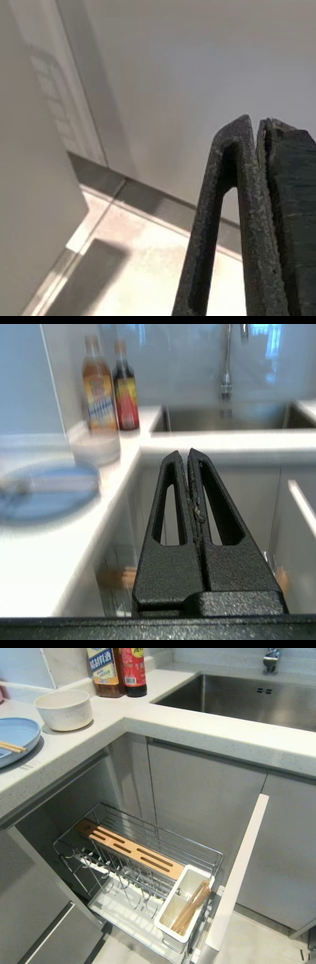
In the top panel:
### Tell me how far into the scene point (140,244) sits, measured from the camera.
Its depth is about 80.2 cm.

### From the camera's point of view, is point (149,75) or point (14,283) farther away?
Point (14,283) is further away.

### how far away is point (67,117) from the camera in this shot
About 73.8 cm from the camera.

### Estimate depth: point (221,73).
Approximately 52.9 cm.

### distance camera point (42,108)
I'd estimate 59.5 cm.

